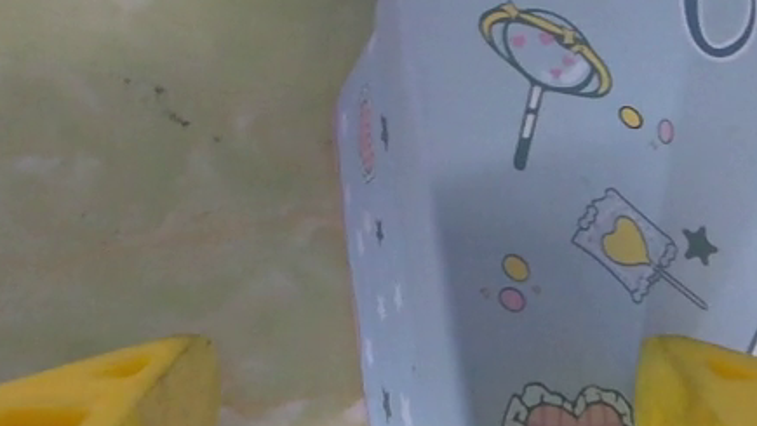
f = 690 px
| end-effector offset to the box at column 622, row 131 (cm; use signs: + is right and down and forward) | [2.9, -2.0, 2.0] |
